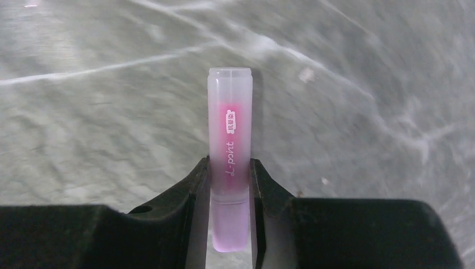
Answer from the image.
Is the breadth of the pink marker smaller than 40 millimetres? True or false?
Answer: True.
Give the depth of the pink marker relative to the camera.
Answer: Approximately 123 millimetres.
